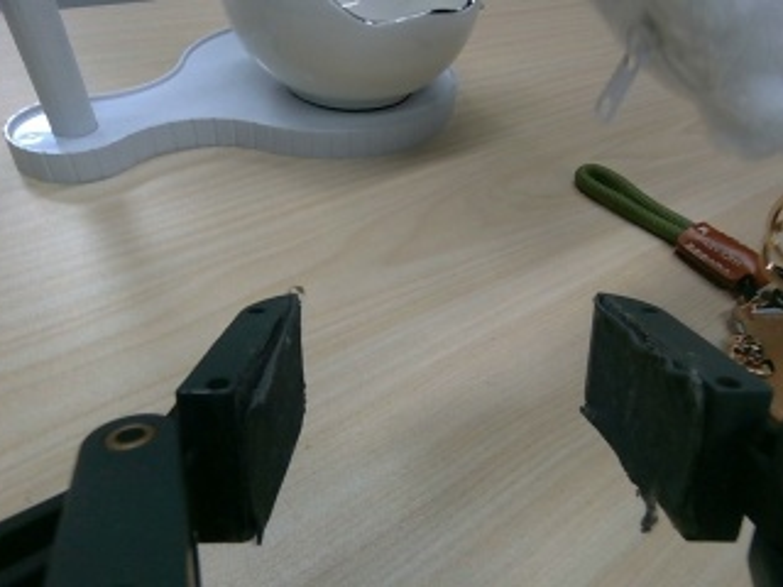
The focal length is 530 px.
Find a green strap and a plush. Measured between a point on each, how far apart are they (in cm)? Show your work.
Green strap: at (600, 182), depth ≈ 28.3 cm
Plush: at (776, 62), depth ≈ 13.0 cm
Difference in the image plane ≈ 1.3 cm
Depth difference = 28.3 - 13.0 = 15.3 cm
Distance = sqrt(difference in the image plane^2 + depth difference^2) = sqrt(1.3^2 + 15.3^2) = 15.4 cm
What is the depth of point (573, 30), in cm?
47.0
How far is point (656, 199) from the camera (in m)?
0.28
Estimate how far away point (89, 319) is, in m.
0.19
